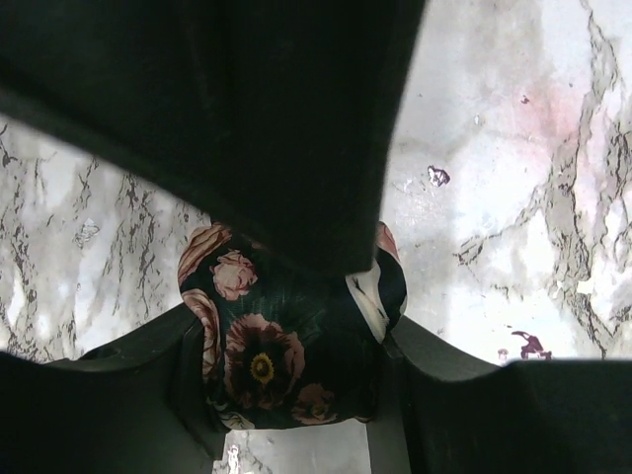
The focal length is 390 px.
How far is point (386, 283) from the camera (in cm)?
10.0
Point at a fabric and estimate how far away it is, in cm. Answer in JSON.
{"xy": [292, 338], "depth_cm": 9.2}
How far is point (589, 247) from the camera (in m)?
0.16
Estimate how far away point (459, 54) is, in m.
0.16
